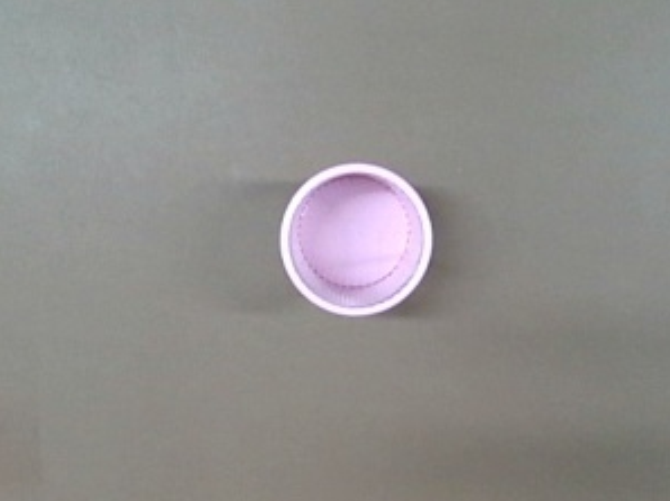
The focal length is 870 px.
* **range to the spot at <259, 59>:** 611 mm
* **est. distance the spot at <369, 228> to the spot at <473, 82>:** 120 mm
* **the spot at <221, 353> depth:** 625 mm
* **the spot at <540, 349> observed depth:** 624 mm
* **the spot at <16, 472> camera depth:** 630 mm
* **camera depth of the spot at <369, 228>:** 613 mm
